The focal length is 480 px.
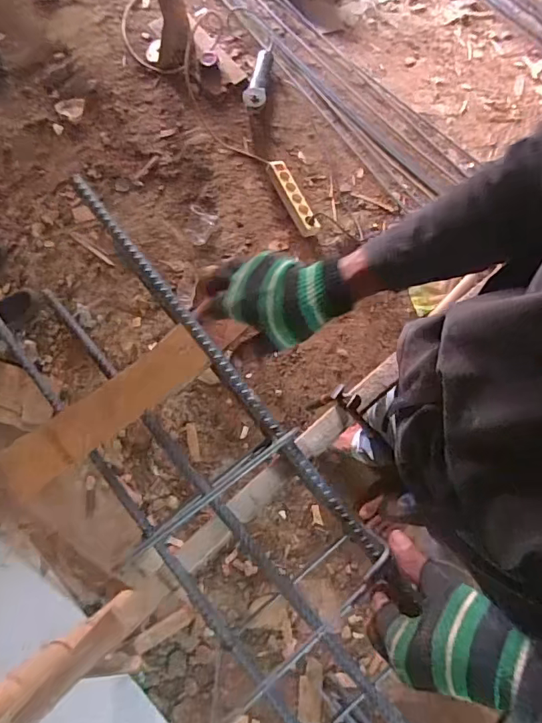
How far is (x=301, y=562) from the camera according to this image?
134.6 centimetres

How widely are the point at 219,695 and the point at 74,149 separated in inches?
65.16

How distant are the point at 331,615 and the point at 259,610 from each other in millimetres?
191

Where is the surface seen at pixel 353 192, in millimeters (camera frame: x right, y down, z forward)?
(260, -534, 1447)

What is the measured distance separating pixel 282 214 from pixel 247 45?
2.167ft

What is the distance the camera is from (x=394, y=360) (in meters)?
0.642

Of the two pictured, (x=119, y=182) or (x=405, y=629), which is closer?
(x=405, y=629)

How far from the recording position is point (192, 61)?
146.6 centimetres

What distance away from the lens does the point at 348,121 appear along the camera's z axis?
4.896 feet

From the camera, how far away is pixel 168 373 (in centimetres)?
59.5

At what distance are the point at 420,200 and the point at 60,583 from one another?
149.1 cm

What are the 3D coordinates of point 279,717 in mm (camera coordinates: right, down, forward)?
(23, 912, 1316)

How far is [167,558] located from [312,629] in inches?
35.88

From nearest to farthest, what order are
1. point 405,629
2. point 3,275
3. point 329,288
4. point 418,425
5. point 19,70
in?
1. point 405,629
2. point 329,288
3. point 418,425
4. point 3,275
5. point 19,70

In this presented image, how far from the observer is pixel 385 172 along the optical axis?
57.20 inches

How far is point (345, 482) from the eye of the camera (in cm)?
129.4

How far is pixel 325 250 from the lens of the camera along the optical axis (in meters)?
1.426

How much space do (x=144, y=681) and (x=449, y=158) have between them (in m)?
1.712

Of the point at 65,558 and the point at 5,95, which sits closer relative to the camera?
the point at 65,558

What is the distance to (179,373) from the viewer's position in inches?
23.53

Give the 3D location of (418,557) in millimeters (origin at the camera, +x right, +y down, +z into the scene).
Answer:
(130, 171, 435)

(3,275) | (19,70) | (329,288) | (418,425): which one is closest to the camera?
(329,288)

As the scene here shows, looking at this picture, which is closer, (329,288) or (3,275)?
(329,288)
